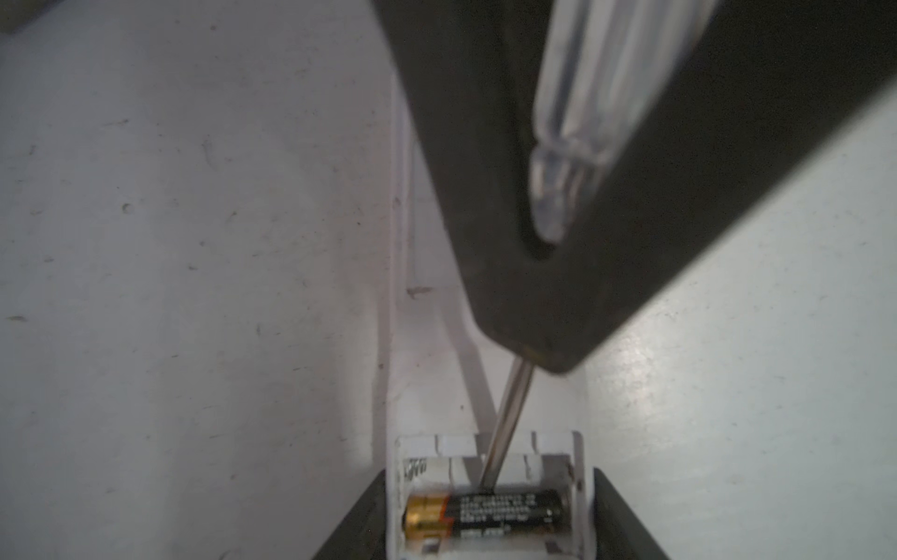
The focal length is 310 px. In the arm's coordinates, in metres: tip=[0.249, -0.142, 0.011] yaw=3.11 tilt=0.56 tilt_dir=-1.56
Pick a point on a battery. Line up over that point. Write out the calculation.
Battery: at (465, 516)
Spot straight below the gripper: (481, 489)
Error right in the image ≈ -0.004 m
Error up in the image ≈ 0.003 m
Image right, in the arm's axes = (cos(yaw), sin(yaw)) = (cos(3.11), sin(3.11)) = (-1.000, 0.032)
Image up, in the arm's axes = (-sin(yaw), cos(yaw)) = (-0.032, -1.000)
Move = error right · image right + error up · image up = -0.004 · (-1.000, 0.032) + 0.003 · (-0.032, -1.000) = (0.004, -0.003) m
Goal = tip + move = (0.249, -0.142) + (0.004, -0.003) = (0.253, -0.145) m
Length of the move = √(0.004² + (-0.003)²) = 0.005 m
Lined up before moving (within 0.02 m)? 0.005 < 0.02, so yes
